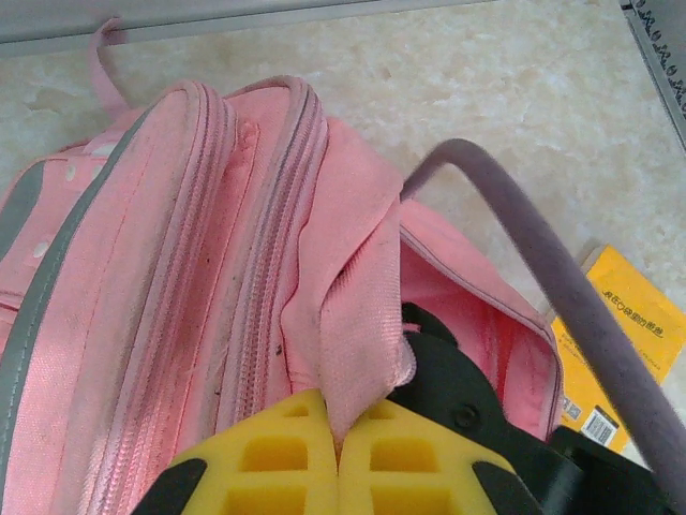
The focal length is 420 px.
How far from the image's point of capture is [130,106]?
0.450 meters

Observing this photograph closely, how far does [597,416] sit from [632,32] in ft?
1.736

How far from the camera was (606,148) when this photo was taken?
0.539m

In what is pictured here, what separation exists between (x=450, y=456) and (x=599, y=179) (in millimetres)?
573

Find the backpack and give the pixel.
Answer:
[162,268]

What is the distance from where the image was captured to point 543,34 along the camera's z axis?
56.3 cm

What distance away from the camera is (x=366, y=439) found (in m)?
0.070

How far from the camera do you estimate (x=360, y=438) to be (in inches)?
2.75

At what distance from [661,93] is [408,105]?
0.381 meters

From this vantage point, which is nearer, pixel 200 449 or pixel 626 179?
pixel 200 449

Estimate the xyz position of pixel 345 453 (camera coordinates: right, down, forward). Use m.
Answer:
(0.001, 0.031, 0.065)

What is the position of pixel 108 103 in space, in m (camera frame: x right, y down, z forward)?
(-0.247, -0.165, 0.447)

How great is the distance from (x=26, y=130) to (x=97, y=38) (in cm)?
13.0

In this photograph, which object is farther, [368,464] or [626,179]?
[626,179]

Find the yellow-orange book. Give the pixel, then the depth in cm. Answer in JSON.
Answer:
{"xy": [645, 310], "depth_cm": 47.9}

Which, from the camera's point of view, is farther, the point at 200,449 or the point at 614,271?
the point at 614,271

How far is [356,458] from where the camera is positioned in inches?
2.51

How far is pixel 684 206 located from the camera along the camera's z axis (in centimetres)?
54.0

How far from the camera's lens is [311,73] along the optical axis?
0.494 metres
